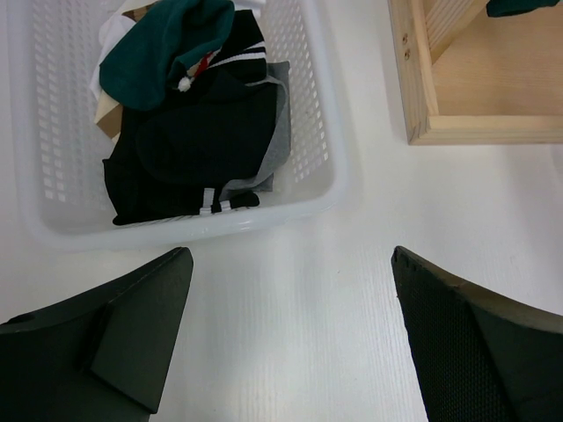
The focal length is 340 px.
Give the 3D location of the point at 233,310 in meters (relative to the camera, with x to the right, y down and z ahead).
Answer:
(-0.055, 0.105, 0.362)

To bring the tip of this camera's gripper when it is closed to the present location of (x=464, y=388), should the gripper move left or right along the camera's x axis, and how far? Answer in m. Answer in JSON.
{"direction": "right", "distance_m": 0.045}

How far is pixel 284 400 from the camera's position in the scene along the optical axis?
350mm

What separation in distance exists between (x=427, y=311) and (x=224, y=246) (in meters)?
0.286

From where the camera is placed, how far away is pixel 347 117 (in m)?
0.422

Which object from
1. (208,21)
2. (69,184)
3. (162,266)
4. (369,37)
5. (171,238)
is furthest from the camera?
(369,37)

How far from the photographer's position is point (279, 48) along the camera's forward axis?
1.255ft

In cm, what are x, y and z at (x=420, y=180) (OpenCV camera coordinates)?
(16.4, -3.7, 41.6)

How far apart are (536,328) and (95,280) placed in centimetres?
38.1

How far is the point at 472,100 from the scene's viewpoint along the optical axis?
0.443 meters

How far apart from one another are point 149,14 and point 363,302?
390mm

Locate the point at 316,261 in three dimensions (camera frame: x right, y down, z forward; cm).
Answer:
(3.3, 5.6, 38.2)

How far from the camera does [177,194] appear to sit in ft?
1.137

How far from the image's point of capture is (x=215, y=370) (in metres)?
0.348

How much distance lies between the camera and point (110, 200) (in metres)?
0.352

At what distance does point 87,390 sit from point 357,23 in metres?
0.494

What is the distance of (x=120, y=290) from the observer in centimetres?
9.6

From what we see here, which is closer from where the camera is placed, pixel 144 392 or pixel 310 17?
pixel 144 392

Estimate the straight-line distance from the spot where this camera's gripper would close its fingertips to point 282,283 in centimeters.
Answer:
23.2

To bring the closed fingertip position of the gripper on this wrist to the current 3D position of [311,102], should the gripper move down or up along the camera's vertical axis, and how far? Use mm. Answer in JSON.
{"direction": "up", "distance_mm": 123}

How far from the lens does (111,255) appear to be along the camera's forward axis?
35.9cm

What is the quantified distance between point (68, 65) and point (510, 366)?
414mm

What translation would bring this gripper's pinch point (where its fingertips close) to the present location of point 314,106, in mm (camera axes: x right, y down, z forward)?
(26, -117, 173)

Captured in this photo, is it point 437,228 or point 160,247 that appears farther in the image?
point 437,228

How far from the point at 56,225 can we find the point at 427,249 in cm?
37.2

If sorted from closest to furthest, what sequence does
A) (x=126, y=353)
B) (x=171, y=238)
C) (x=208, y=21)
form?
(x=126, y=353), (x=171, y=238), (x=208, y=21)

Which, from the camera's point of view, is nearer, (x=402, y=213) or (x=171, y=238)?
(x=171, y=238)
